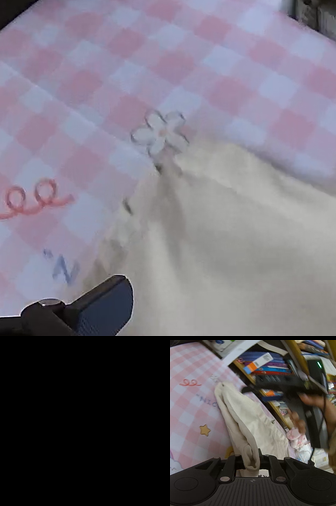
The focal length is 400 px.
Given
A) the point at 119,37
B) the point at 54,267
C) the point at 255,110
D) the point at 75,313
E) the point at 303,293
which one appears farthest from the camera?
the point at 119,37

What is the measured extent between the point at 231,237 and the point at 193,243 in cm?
2.2

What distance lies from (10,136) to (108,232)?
0.12m

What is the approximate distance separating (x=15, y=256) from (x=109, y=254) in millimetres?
66

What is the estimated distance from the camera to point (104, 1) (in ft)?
1.17

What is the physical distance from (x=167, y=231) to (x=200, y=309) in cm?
5.1

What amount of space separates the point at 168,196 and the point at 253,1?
199 mm

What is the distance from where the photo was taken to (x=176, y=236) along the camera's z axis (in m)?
0.24

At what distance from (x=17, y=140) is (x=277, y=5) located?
24.0 centimetres

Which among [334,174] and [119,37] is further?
[119,37]

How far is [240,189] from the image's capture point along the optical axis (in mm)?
236

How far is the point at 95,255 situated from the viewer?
244 mm

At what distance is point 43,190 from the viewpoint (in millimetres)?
269

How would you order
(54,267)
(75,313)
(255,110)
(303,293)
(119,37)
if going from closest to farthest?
(75,313)
(303,293)
(54,267)
(255,110)
(119,37)

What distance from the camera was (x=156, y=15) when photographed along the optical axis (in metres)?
0.34

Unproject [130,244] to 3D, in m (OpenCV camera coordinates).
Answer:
(-0.023, 0.046, 0.244)

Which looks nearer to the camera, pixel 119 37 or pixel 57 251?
pixel 57 251

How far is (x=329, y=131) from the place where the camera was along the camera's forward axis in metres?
0.26

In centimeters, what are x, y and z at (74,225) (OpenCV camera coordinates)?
(-6.1, 3.6, 25.5)

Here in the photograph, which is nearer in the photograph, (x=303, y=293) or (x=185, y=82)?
(x=303, y=293)

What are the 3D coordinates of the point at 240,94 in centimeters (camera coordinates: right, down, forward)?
(5.2, -5.4, 28.6)

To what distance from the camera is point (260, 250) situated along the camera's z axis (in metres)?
0.23

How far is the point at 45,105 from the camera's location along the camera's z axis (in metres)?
0.30
